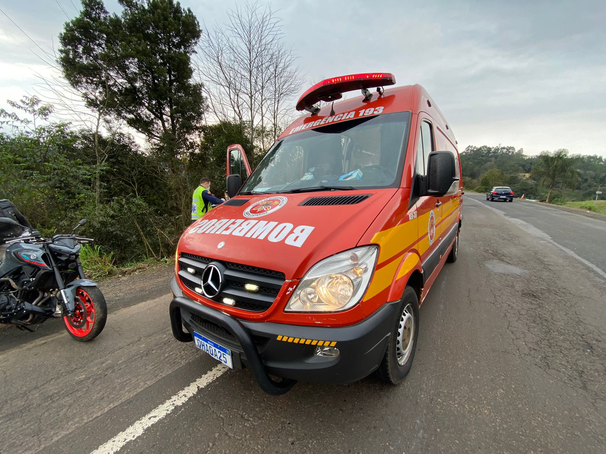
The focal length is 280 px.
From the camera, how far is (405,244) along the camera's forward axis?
2.06m

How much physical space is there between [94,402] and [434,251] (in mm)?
3352

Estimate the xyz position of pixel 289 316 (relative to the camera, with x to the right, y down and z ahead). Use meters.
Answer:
(-0.08, 0.51, 1.59)

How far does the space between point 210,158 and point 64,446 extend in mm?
13719

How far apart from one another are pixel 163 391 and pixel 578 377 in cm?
332

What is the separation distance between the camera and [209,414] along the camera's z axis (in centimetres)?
188

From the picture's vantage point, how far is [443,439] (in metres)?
1.68

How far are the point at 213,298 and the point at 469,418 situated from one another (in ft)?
6.16

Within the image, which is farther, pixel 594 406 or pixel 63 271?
pixel 63 271

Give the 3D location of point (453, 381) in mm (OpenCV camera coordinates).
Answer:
(1193, 1223, 2184)

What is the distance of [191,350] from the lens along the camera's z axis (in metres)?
2.62

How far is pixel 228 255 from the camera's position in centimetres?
180

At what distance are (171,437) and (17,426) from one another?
3.63 ft

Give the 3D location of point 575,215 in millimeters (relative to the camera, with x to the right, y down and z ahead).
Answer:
(15897, -696, 16078)

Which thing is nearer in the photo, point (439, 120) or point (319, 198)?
point (319, 198)

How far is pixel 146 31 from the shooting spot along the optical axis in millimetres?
14234

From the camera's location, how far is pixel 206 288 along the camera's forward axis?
72.7 inches

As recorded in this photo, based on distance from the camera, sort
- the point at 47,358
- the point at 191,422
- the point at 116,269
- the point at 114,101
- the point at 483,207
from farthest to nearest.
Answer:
the point at 483,207, the point at 114,101, the point at 116,269, the point at 47,358, the point at 191,422

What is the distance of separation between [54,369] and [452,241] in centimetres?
521

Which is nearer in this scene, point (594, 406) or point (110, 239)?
point (594, 406)

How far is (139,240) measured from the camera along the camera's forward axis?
294 inches

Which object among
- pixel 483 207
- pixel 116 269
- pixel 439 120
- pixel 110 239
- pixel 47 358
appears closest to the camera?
pixel 47 358

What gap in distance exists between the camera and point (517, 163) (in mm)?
76812
